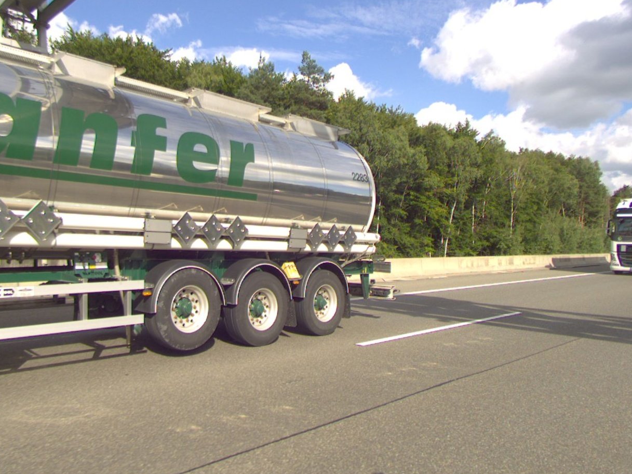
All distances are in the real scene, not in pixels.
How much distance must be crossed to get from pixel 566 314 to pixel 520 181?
77.2m

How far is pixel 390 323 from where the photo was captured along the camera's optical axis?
988cm

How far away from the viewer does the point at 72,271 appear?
7.16m

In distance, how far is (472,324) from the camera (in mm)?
9993

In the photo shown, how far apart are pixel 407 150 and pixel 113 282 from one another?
49385 millimetres

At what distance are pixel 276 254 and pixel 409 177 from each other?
53.6 metres

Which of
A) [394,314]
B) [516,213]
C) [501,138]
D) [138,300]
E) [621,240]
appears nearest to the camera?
[138,300]

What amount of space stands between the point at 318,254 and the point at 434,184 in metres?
51.0

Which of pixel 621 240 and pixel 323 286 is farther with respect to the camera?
pixel 621 240

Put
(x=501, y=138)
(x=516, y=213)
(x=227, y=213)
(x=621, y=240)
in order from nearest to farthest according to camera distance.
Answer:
(x=227, y=213), (x=621, y=240), (x=501, y=138), (x=516, y=213)

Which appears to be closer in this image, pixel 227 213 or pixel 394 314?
pixel 227 213

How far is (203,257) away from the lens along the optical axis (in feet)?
25.3

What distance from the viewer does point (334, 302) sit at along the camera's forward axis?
8.78 m

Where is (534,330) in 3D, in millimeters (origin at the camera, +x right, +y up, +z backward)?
(3709, -1552, -9553)

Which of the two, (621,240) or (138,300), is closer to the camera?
(138,300)

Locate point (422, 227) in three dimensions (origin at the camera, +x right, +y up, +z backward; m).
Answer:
(13.30, 1.15, -68.55)

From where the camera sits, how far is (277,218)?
7905mm

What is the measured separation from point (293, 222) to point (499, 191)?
8026cm

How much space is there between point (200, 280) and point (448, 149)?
6527 centimetres

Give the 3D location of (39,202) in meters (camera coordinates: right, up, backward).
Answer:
(-3.05, 0.37, -5.32)

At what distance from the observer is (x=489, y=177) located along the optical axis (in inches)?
2975

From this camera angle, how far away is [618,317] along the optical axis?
11549 mm

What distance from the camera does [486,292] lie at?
1667 centimetres
